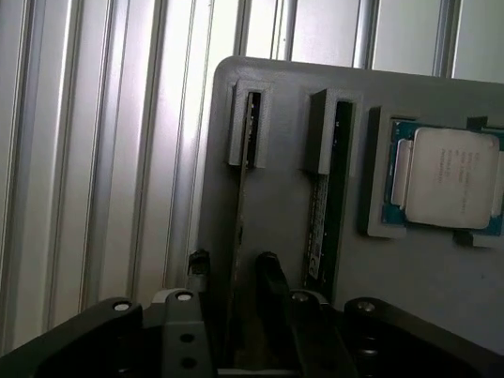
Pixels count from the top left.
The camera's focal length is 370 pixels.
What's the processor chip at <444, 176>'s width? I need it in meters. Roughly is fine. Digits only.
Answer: 0.04
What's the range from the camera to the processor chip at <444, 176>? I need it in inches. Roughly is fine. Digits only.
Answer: 6
